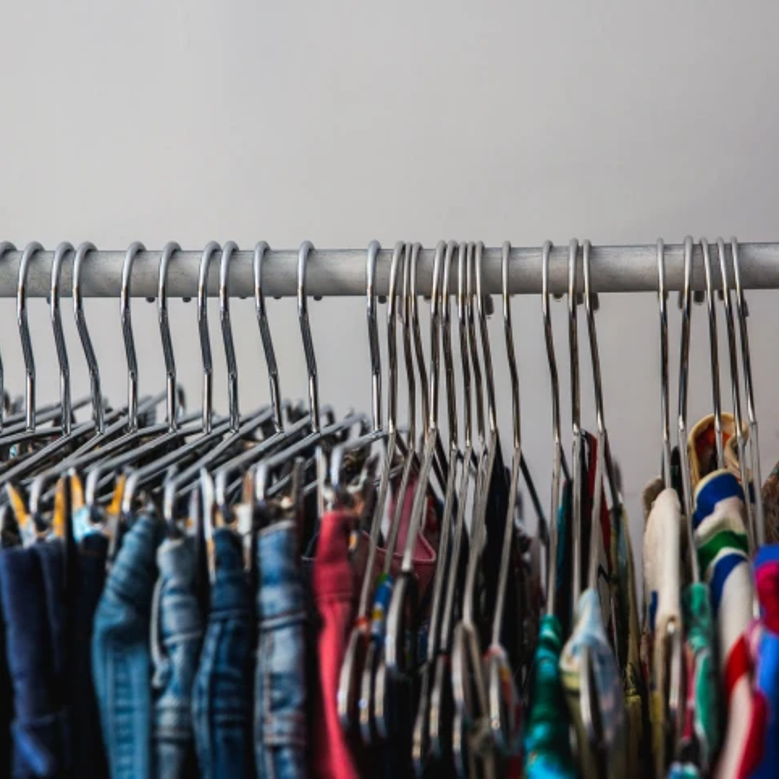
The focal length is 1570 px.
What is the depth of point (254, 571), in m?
0.842
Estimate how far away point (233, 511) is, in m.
0.856
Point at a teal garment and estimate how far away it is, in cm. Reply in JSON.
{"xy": [702, 674], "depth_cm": 77.8}
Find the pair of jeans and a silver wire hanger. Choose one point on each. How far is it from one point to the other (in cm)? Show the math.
Pair of jeans: pixel (34, 658), depth ~ 81.2 cm
Silver wire hanger: pixel (495, 653), depth ~ 80.0 cm
Difference across the image ~ 23.8 cm
Depth difference = 81.2 - 80.0 = 1.2 cm
Straight-line distance = sqrt(difference across the image**2 + depth difference**2) = sqrt(23.8**2 + 1.2**2) = 23.8 cm
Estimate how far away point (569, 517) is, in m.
0.950
